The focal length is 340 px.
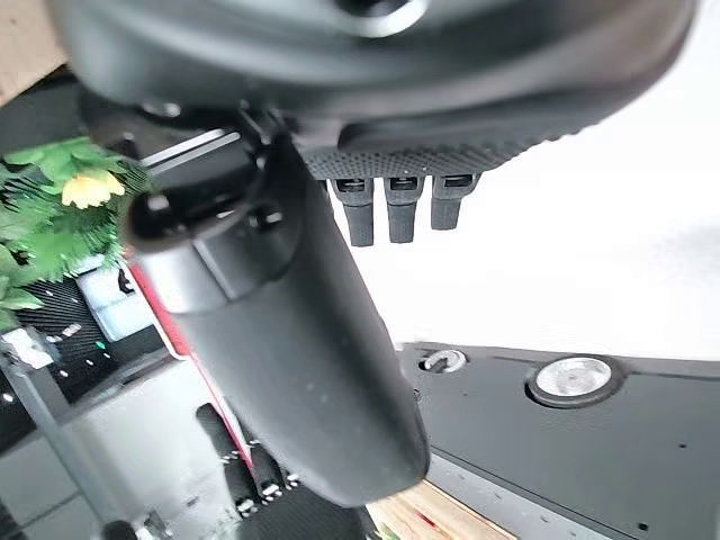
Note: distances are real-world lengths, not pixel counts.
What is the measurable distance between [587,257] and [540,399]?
0.321 metres

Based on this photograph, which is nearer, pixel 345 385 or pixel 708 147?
pixel 345 385

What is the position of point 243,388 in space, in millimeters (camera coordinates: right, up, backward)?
(-24, -23, -70)

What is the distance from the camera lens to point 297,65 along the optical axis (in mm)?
47

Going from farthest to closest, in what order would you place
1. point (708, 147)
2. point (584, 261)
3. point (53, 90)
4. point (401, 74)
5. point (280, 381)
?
point (584, 261)
point (708, 147)
point (53, 90)
point (280, 381)
point (401, 74)

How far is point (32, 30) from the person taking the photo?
135mm

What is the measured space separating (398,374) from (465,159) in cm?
5.7

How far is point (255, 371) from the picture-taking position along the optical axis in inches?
2.65

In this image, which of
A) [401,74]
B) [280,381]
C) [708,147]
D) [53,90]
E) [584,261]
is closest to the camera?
[401,74]

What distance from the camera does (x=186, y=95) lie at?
0.051 meters

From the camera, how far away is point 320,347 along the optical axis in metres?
0.069

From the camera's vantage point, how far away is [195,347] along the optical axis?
0.218 ft

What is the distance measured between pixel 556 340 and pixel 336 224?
84.0 cm

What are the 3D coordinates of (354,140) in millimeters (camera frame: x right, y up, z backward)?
(-1, 25, -61)

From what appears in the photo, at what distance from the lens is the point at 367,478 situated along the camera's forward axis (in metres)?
0.092

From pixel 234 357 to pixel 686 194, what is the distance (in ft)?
2.221

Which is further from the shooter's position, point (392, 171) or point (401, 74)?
point (392, 171)

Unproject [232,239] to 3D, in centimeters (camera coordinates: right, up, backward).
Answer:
(-2.1, 0.6, -5.5)

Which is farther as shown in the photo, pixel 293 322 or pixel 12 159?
pixel 12 159

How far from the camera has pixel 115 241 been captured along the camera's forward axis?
0.220 m

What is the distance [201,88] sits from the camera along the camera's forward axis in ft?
0.165

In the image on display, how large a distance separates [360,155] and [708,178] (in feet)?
2.089
